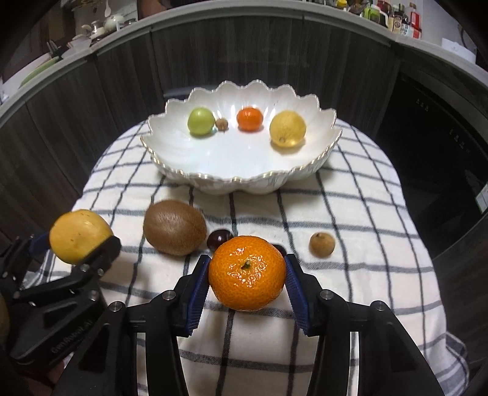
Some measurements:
To pick up the small mandarin seen at column 250, row 119, how wide is it across? Reply in plain English.
Maybe 45 mm.
Quick one: the green fruit seen at column 201, row 121 or the orange mandarin seen at column 248, row 276, which is farther out from the camera? Reply in plain English.
The green fruit.
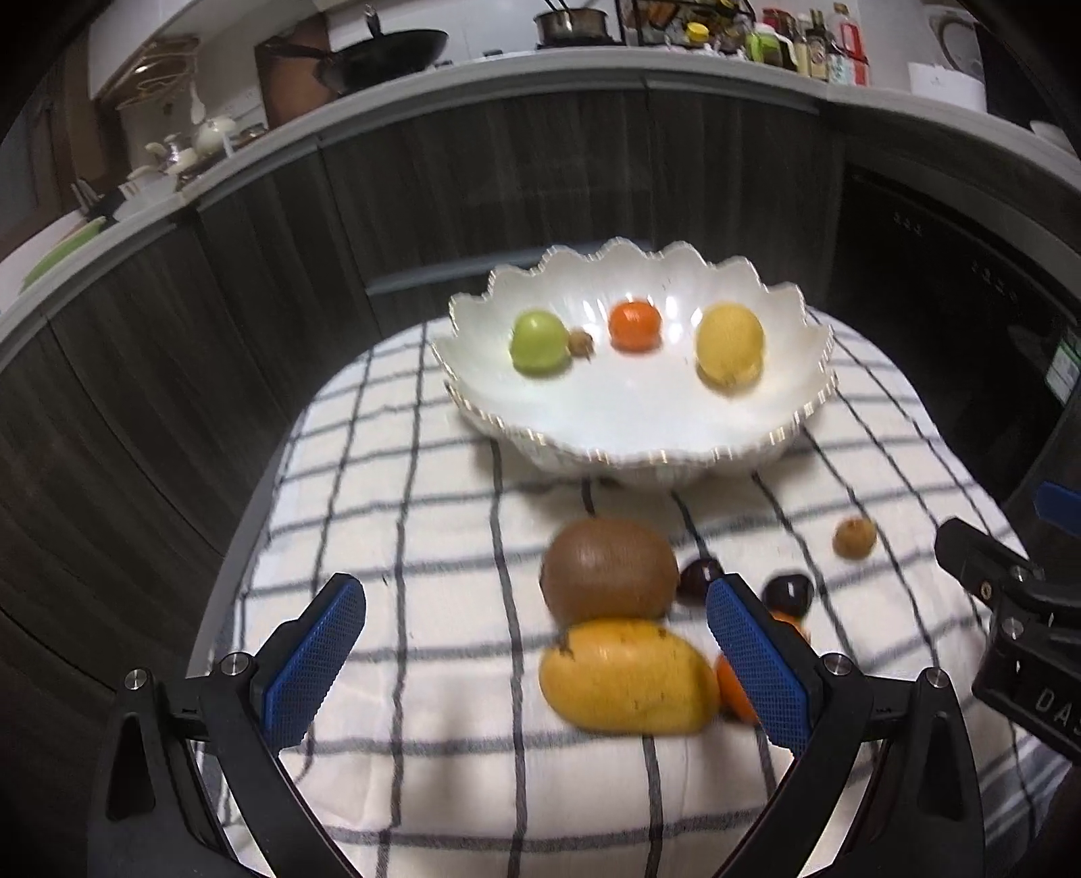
Quick one: the mango seen at column 627, row 675 or the checked cloth seen at column 419, row 512, which is farther out from the camera? Reply in plain English.
The checked cloth.
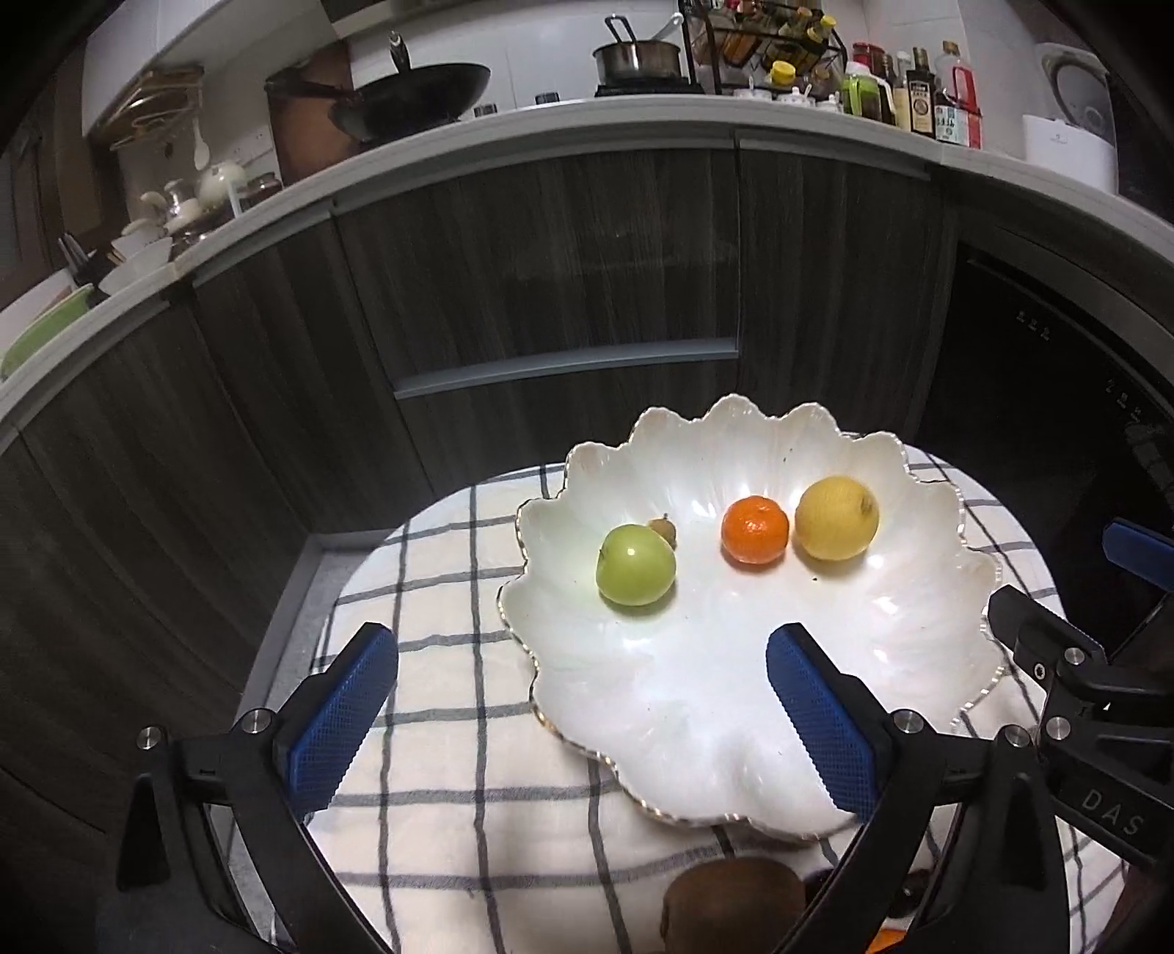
Quick one: the checked cloth seen at column 456, row 734 or the tangerine seen at column 756, row 529, which is farther out from the camera? Reply in plain English.
The tangerine.
